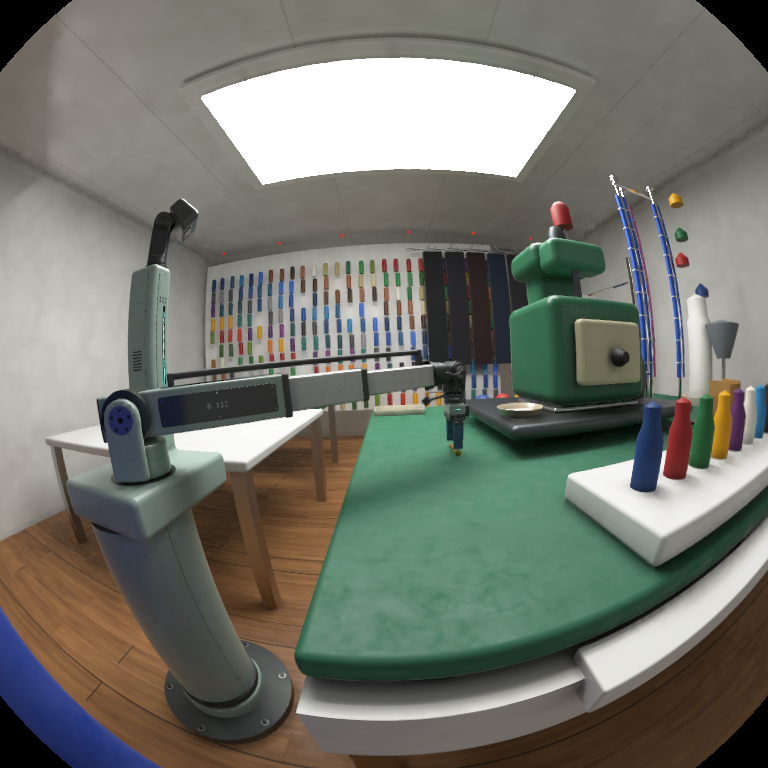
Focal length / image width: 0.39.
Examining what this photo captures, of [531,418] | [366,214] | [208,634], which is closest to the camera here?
[208,634]

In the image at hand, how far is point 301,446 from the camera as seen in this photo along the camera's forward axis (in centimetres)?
403.4

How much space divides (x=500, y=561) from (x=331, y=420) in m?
2.985

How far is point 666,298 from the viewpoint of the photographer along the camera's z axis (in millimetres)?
2131

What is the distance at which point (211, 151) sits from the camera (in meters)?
1.681

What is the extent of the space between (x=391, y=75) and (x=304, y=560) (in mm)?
2955

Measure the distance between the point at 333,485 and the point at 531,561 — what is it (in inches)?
97.04

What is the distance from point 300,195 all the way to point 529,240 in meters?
3.447

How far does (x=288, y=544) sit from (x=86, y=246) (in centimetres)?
331.1

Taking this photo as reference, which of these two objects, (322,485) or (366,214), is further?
(366,214)

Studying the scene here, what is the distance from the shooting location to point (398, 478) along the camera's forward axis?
0.746m

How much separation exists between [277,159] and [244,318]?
2.486 meters

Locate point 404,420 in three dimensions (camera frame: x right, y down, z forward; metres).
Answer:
(0.108, 0.193, 1.565)

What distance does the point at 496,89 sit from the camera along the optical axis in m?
1.160

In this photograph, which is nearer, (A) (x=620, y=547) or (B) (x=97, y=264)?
(A) (x=620, y=547)

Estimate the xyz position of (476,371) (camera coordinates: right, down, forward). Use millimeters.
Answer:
(1258, -170, 3923)

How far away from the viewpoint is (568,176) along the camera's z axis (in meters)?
2.134

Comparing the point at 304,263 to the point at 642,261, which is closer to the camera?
the point at 642,261

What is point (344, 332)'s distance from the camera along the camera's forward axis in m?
3.913

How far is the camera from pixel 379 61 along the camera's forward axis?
1.000 meters

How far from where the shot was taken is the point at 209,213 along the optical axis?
2692 mm

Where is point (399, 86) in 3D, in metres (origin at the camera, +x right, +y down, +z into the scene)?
(0.099, -1.897, 1.223)

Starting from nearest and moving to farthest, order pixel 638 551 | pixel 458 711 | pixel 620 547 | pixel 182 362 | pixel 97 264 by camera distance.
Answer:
pixel 458 711, pixel 638 551, pixel 620 547, pixel 97 264, pixel 182 362
